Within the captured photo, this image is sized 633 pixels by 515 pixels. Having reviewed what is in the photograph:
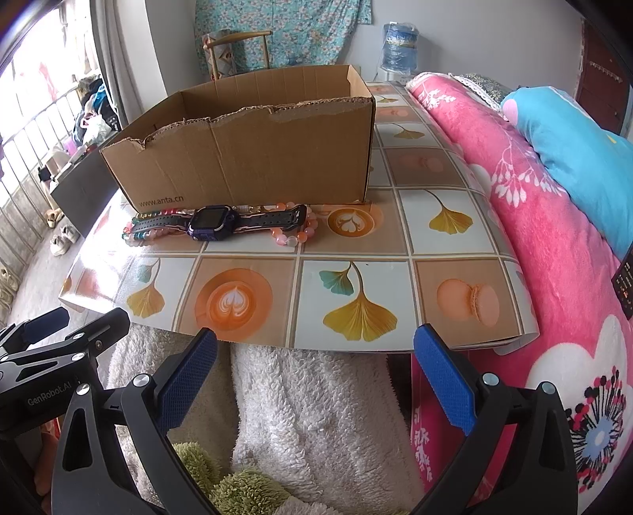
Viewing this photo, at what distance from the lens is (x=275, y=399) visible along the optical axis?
157 millimetres

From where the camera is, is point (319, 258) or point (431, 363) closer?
point (431, 363)

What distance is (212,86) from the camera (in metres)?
0.31

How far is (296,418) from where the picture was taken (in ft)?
0.48

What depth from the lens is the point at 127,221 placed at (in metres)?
0.27

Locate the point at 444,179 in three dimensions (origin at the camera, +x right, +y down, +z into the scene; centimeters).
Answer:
(16.2, -10.2, 25.9)

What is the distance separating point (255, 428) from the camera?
15.0 centimetres

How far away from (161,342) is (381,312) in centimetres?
19.6

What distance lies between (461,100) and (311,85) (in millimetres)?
372

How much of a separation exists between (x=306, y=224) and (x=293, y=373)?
131mm

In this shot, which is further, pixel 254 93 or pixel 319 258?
pixel 254 93

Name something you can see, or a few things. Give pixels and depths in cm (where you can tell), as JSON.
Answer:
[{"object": "multicoloured bead bracelet", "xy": [143, 234]}, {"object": "pink floral blanket", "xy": [554, 246]}, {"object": "mat", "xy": [447, 254], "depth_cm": 19.9}, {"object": "white fluffy cover", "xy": [317, 404], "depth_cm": 15.2}, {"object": "pink-orange bead bracelet", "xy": [294, 240]}, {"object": "open cardboard box", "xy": [253, 159], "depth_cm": 20.5}]

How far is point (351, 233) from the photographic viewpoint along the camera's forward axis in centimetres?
22.4

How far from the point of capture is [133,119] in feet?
3.76

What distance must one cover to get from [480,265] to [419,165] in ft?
0.53

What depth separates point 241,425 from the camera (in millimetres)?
158

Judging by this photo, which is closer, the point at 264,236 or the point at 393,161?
the point at 264,236

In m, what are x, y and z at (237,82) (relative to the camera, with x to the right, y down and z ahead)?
(-0.128, -0.298, 0.309)
